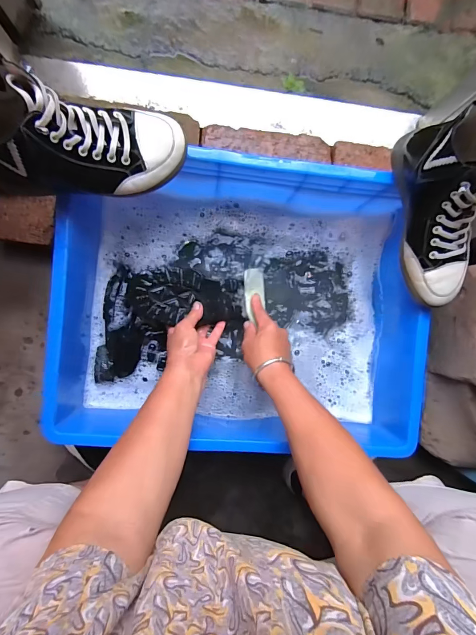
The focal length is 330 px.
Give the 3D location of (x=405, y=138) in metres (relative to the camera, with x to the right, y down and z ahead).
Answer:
(0.224, -0.240, 0.451)

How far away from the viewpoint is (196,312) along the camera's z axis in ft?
1.696

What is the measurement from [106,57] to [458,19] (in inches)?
27.36

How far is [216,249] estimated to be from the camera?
1.907 feet

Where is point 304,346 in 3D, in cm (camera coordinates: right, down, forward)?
(11.8, 5.2, 58.9)

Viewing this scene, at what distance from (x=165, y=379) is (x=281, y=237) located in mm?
323

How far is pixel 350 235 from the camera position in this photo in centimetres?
59.4

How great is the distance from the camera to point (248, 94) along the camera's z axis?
63.7 centimetres

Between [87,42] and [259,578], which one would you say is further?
[87,42]

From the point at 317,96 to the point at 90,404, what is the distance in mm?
720

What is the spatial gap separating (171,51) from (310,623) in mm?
834

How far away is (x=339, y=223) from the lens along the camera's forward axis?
59.1cm

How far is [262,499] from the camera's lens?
2.329 feet

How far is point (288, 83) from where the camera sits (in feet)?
2.137

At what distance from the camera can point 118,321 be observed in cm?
54.3

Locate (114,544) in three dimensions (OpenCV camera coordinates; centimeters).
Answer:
(-10.9, 19.9, 28.4)

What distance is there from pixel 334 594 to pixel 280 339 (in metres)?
0.300

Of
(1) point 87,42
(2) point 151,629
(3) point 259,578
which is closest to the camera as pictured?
(2) point 151,629

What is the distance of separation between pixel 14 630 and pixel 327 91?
2.795ft

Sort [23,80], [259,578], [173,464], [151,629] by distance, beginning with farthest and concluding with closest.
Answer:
[173,464] → [23,80] → [259,578] → [151,629]

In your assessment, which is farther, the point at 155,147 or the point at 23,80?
the point at 155,147

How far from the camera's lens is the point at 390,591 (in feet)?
0.766

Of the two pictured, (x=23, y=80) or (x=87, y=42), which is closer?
(x=23, y=80)
